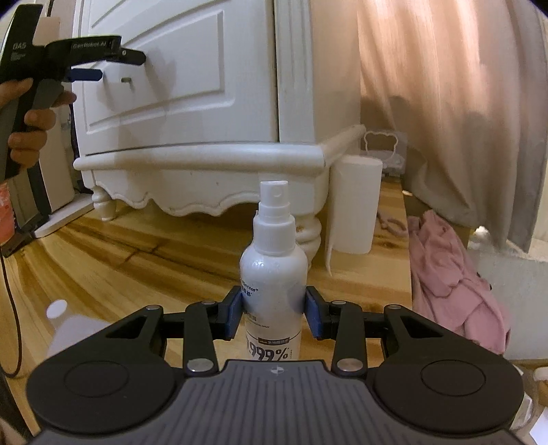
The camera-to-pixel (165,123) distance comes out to twenty-five centimetres.
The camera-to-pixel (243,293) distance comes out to twelve centimetres.
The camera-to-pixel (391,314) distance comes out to eight centimetres.
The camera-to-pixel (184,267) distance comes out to thirty-one centimetres.
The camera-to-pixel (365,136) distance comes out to sixty-one centimetres.
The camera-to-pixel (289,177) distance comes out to twenty-two centimetres.
